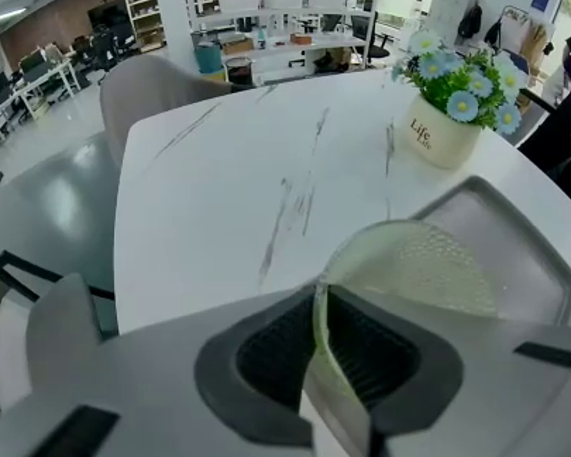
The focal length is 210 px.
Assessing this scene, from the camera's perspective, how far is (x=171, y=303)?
0.20 meters

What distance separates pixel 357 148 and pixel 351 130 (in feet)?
0.16

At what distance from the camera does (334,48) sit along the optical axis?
2.08 m

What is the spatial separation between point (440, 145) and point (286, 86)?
345mm

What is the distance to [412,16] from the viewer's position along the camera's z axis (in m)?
2.75

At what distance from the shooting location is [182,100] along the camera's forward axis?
652mm

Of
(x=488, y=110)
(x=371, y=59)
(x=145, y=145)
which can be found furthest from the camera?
(x=371, y=59)

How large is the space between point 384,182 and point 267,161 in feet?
0.54

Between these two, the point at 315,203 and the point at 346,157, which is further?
the point at 346,157

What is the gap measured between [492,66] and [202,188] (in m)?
0.40

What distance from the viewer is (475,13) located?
5.394 feet

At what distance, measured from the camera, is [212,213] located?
247 millimetres

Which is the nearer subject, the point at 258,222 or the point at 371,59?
the point at 258,222

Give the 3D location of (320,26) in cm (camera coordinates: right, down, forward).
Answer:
(41.6, -289.2, 217.4)

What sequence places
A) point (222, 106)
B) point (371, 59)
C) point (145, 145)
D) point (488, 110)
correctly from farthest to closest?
1. point (371, 59)
2. point (222, 106)
3. point (145, 145)
4. point (488, 110)

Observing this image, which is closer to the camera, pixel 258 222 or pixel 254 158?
pixel 258 222

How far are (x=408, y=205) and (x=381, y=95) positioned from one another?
310 mm

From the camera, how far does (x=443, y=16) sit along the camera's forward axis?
2.19 meters

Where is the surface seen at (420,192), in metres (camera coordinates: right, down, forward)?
(0.178, -0.042, 0.243)

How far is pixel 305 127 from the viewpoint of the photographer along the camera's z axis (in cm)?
32.2

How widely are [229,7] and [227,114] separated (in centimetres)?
198.7

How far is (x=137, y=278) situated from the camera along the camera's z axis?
0.21 meters

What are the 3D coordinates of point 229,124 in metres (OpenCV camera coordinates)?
(-0.102, -0.174, 0.335)
